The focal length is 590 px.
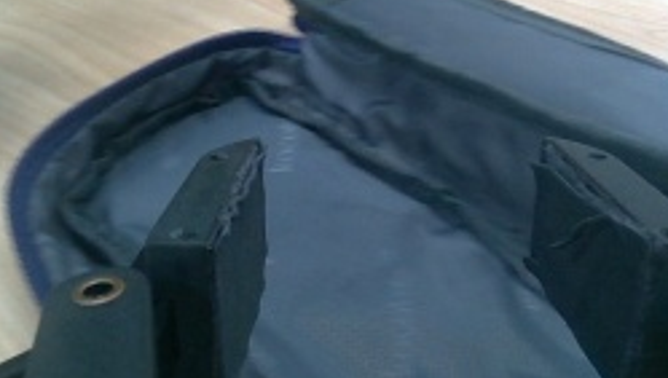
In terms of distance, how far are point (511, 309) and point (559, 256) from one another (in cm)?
9.4

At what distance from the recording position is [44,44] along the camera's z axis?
1.071ft

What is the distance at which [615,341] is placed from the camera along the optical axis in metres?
0.077

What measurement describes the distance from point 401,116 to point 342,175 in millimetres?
32

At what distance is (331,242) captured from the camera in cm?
20.3

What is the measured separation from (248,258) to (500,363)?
10.9 centimetres

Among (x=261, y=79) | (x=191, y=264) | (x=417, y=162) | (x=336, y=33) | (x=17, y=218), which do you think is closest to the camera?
(x=191, y=264)

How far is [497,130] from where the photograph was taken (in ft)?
0.632

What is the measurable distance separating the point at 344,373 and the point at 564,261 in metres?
0.098

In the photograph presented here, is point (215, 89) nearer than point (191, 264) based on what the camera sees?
No

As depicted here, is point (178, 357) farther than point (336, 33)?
No

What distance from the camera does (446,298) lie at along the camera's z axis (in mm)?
183

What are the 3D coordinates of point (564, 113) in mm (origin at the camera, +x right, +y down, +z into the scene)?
(71, -23, 175)

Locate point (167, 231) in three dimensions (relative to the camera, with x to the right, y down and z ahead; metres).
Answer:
(-0.020, 0.005, 0.073)

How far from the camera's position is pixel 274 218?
0.698ft

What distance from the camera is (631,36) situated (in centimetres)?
27.2

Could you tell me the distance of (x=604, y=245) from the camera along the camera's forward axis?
0.078 meters

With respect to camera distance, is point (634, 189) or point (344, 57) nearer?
point (634, 189)

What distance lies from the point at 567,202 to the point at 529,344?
0.097m

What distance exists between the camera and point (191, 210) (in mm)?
78

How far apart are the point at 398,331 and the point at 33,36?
0.280 m

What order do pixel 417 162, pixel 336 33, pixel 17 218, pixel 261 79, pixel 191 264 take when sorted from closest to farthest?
1. pixel 191 264
2. pixel 17 218
3. pixel 417 162
4. pixel 336 33
5. pixel 261 79

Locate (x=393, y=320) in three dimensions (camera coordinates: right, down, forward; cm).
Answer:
(1.8, 4.0, 18.0)
